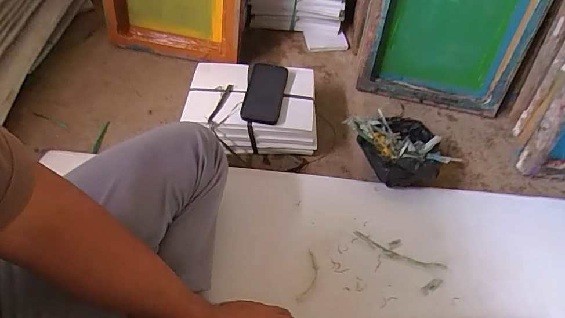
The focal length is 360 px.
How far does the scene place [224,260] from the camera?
598 millimetres

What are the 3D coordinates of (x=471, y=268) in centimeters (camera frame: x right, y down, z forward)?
(33.0, 19.1, 63.1)

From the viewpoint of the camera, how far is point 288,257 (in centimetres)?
62.3

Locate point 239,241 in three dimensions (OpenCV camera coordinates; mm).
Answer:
(-74, 143, 625)

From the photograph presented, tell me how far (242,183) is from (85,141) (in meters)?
0.371

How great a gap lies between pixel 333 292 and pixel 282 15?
2.480 feet

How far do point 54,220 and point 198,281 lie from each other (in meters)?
0.233

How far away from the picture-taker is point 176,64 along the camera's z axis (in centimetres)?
92.3

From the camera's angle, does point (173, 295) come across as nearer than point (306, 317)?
Yes

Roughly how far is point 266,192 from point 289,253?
128 mm

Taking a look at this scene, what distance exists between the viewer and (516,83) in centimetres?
82.2

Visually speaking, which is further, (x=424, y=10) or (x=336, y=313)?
(x=424, y=10)

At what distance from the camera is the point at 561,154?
0.759 m

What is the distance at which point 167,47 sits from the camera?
3.067ft

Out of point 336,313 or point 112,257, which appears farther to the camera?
point 336,313

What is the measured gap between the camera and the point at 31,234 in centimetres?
35.0

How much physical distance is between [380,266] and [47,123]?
0.756m

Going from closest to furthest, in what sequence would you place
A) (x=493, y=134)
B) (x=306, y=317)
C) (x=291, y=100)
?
1. (x=306, y=317)
2. (x=291, y=100)
3. (x=493, y=134)

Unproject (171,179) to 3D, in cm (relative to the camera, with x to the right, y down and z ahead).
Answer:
(-15.8, 2.9, 51.6)

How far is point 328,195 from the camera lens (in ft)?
2.320

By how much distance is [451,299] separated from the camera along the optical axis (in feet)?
1.957

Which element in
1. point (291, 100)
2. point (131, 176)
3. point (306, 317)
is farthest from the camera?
point (291, 100)

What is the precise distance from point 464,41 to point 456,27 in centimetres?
3.9
